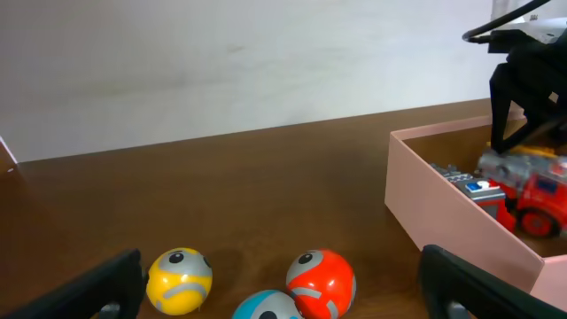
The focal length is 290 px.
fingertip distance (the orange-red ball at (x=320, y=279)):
14.5 centimeters
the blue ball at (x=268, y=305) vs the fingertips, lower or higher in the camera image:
lower
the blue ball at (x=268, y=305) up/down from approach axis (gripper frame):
11.0 centimeters down
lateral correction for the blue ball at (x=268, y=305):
left
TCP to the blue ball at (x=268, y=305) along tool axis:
6.7 centimeters
